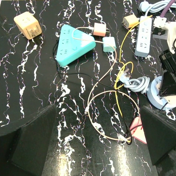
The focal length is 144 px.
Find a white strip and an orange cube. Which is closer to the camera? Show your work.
White strip: pixel (144, 36), depth: about 49.5 cm
Orange cube: pixel (28, 25), depth: about 44.7 cm
Comparison: 44.7 < 49.5
Closer to the camera: orange cube
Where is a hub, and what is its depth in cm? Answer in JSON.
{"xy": [155, 96], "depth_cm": 40.2}
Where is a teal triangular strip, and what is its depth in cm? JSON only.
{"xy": [73, 44], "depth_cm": 44.7}
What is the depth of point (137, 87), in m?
0.401
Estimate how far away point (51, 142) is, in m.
0.366
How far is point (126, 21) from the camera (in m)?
0.531
